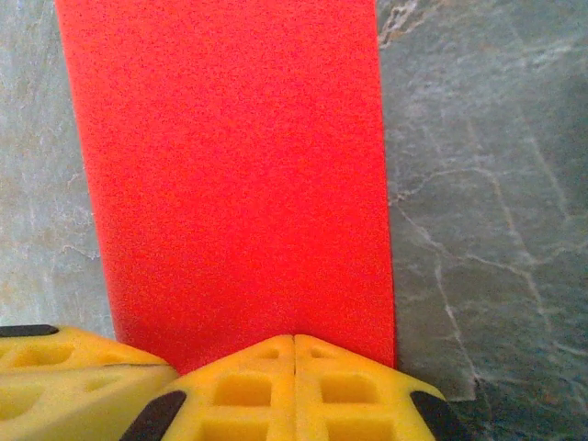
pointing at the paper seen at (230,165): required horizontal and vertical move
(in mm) left by 17; up by 44
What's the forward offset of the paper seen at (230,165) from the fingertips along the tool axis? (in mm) 19
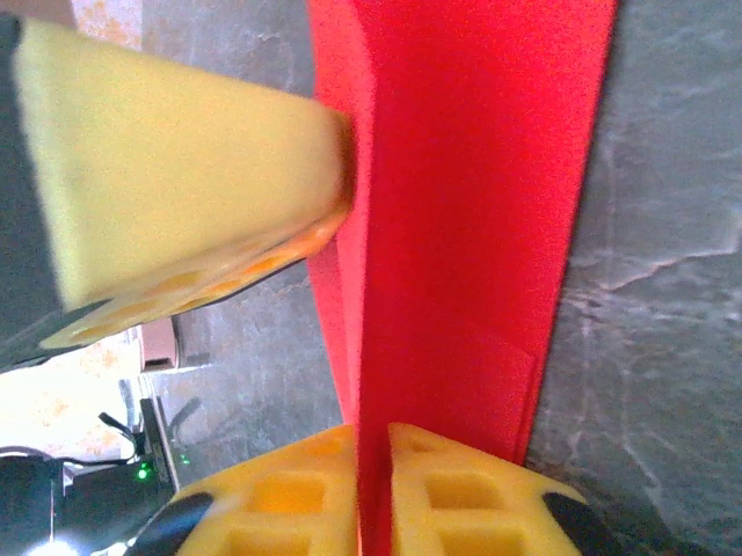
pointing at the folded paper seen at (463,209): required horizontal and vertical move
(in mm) right by 16; up by 47
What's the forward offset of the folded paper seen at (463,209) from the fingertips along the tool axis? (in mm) 12
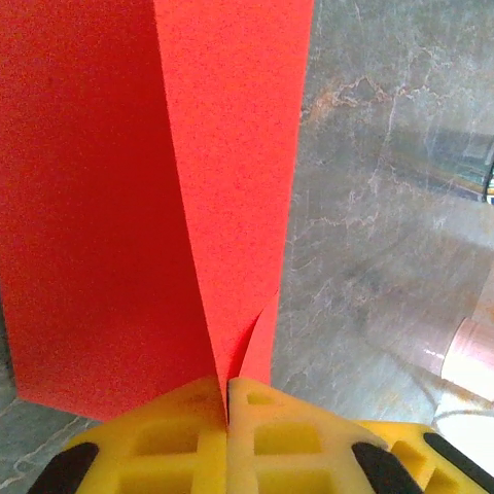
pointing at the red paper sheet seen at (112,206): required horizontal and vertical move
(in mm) left by 25; up by 44
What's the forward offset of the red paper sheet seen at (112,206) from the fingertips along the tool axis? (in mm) 8
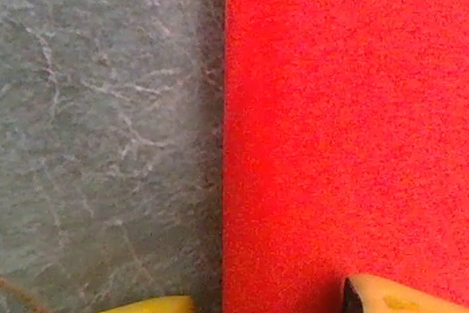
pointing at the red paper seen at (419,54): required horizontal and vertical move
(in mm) right by 28; up by 38
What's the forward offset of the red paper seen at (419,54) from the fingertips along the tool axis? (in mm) 26
